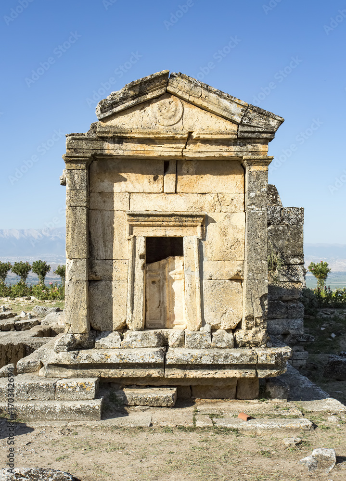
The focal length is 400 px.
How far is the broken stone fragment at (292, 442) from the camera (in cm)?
485.2
